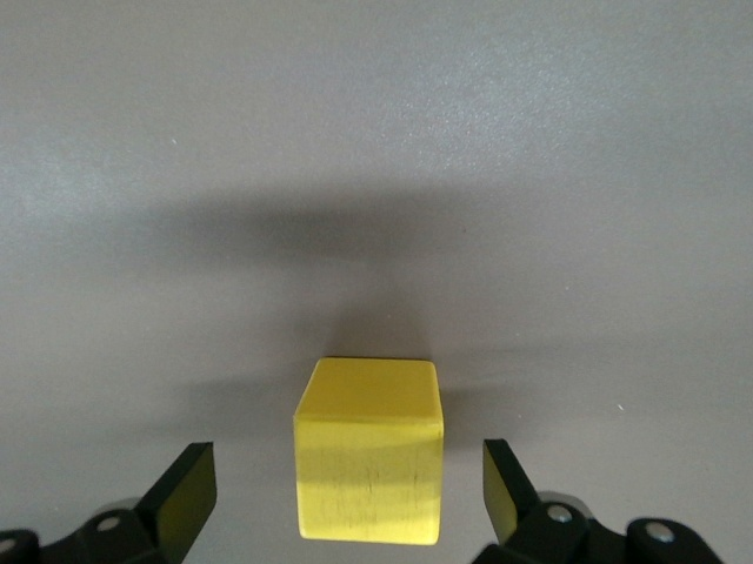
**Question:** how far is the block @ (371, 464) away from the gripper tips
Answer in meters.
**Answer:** About 0.016m from the block @ (371, 464).

